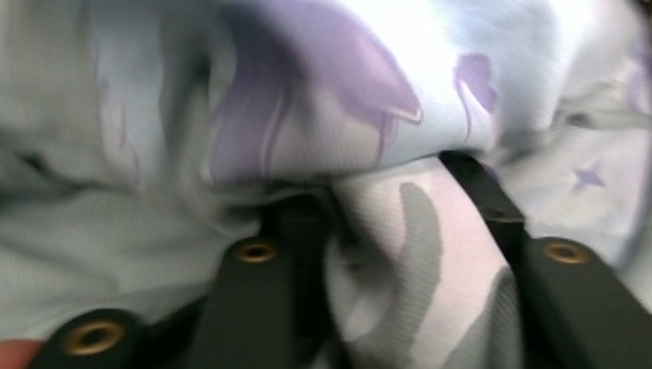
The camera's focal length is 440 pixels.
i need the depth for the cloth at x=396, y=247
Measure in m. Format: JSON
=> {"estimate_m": 0.071}
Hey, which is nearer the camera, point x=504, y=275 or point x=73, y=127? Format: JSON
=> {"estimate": "point x=504, y=275"}
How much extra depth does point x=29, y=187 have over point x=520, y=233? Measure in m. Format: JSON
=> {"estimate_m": 0.022}
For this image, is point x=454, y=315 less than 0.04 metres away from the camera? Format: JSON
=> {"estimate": false}
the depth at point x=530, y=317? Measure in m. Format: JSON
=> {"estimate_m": 0.069}
